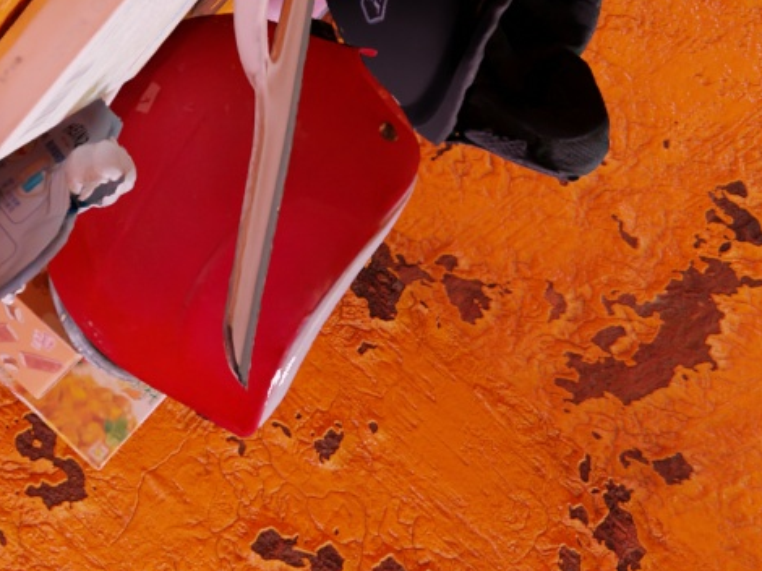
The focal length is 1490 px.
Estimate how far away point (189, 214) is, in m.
0.712
